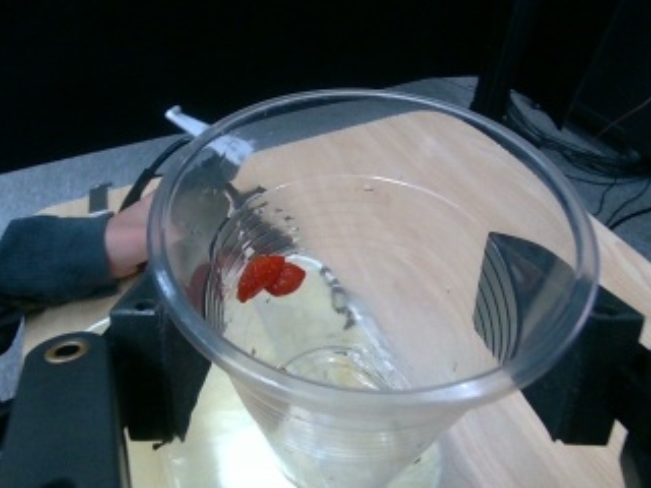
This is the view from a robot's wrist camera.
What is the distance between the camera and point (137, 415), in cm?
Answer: Its depth is about 7.5 centimetres.
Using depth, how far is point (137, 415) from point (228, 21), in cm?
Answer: I'd say 131.0 centimetres.
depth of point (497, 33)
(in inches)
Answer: The camera is 55.3 inches from point (497, 33).
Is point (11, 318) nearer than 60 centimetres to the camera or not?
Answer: Yes.
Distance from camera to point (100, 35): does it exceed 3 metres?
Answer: No.
